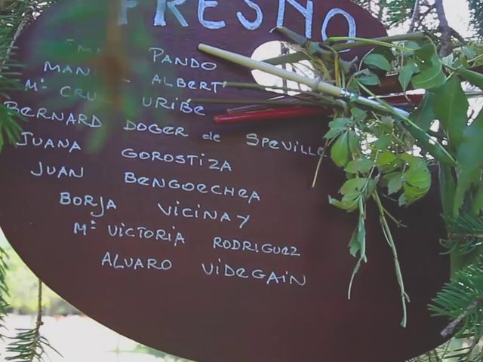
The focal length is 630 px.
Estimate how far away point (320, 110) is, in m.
0.43
